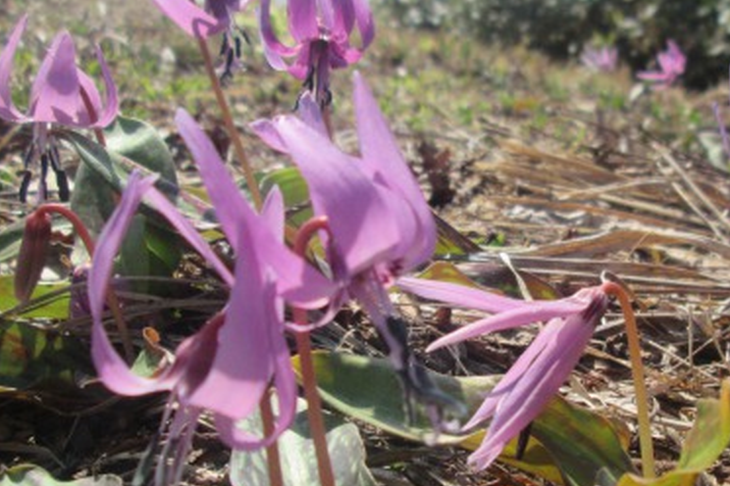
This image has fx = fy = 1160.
- Which one is more distant from the lens: the flower stem at pixel (636, 375) or the curved petal at pixel (101, 291)?
A) the curved petal
B) the flower stem
- B
- how big is the purple flower at pixel (367, 220) lengthwise
A) 0.09 metres
B) 0.14 metres
C) 0.06 metres
- C
- Who is nearer to the camera, the broad green leaf at pixel (387, 394) or the purple flower at pixel (367, 220)?
A) the broad green leaf
B) the purple flower
- B
